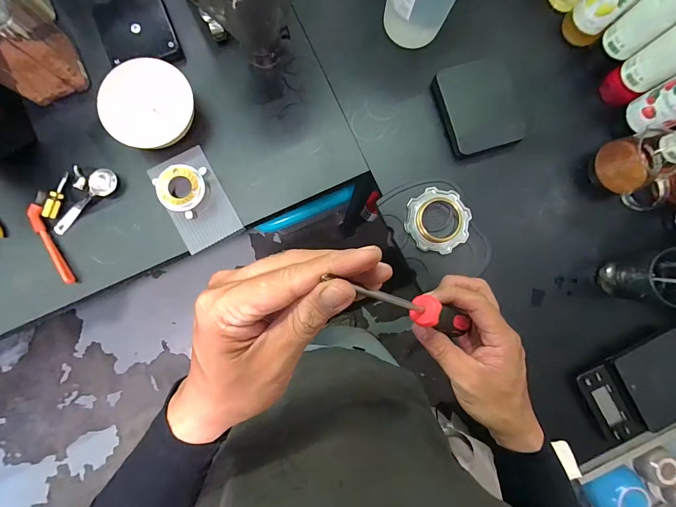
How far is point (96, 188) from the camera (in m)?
0.528
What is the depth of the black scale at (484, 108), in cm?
56.7
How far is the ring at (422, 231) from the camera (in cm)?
55.6
